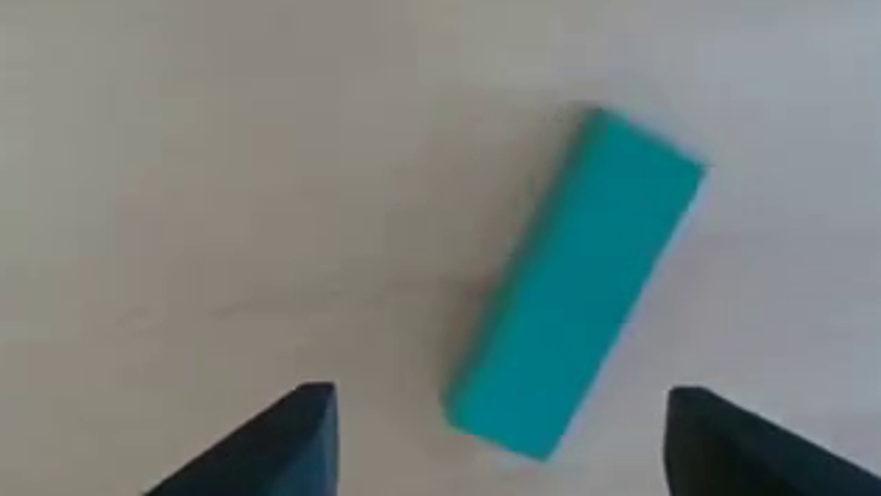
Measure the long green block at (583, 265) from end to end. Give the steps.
Physical span ≈ 7.3 cm
Opposite edges: (494, 441), (651, 133)
Span in the image = √((651 - 494)² + (441 - 133)²) = 346 px
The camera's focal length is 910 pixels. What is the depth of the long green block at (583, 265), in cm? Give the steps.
Distance from the camera = focal length × physical span / span in the image = 910 × 7.3 / 346 = 19.2 cm
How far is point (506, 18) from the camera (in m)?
0.186
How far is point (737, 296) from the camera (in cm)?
20.7
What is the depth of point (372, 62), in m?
0.185
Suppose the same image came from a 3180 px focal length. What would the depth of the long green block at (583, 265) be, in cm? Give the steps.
Distance from the camera = focal length × physical span / span in the image = 3180 × 7.3 / 346 = 67.1 cm
